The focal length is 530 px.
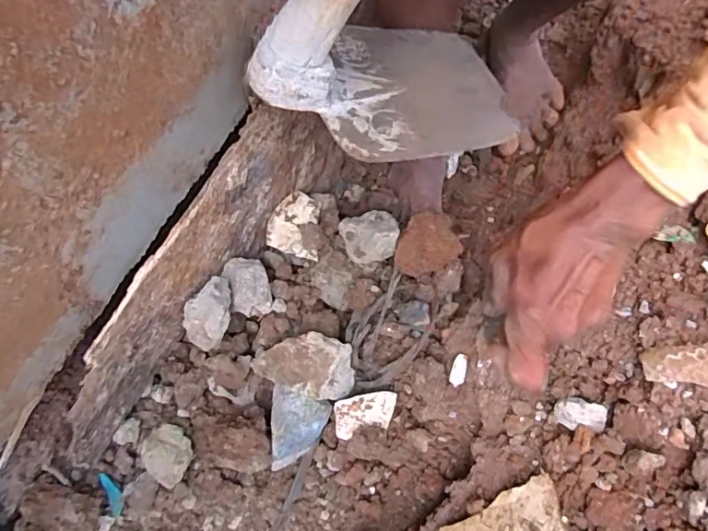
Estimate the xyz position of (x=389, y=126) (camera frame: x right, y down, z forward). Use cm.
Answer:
(3.2, -12.2, 46.7)

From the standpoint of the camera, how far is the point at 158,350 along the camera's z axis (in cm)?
61.7

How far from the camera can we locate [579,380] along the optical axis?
0.458m

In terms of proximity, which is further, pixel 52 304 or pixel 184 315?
pixel 184 315

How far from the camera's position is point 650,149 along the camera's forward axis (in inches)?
11.39

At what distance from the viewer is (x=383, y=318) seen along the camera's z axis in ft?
2.018

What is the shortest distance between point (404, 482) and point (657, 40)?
0.595 meters

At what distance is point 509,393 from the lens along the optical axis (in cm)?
49.3

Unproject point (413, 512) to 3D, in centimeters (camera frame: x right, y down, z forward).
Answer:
(6.4, 26.3, 55.9)

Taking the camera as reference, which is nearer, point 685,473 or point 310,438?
point 685,473

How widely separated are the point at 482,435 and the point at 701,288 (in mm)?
235

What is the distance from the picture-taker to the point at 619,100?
26.61 inches

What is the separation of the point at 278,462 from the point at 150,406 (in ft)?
0.551

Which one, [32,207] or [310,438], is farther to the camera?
[310,438]

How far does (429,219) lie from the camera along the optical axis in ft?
2.023

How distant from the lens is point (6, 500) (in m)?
0.555

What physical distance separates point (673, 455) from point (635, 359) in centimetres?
7.5

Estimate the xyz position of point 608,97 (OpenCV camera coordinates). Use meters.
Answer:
(0.337, -0.221, 0.692)

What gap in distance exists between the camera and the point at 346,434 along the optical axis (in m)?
0.602

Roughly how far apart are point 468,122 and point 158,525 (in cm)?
58.7

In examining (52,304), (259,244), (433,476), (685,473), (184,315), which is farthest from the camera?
(259,244)

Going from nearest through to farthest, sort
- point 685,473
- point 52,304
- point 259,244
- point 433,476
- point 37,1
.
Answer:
1. point 37,1
2. point 685,473
3. point 52,304
4. point 433,476
5. point 259,244

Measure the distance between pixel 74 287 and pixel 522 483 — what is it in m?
0.421
